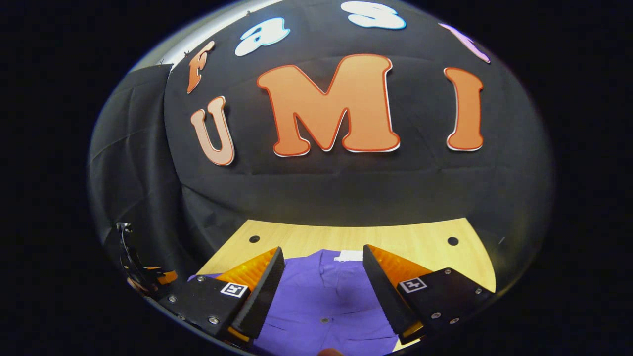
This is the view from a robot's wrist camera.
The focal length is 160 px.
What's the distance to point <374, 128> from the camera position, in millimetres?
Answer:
360 millimetres
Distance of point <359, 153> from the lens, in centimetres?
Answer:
41.6 centimetres
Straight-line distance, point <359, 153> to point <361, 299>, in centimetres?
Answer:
46.0 centimetres
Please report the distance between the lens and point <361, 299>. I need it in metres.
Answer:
0.306 metres
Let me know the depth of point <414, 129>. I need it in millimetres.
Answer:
332 millimetres
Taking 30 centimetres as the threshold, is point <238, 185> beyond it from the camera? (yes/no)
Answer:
yes
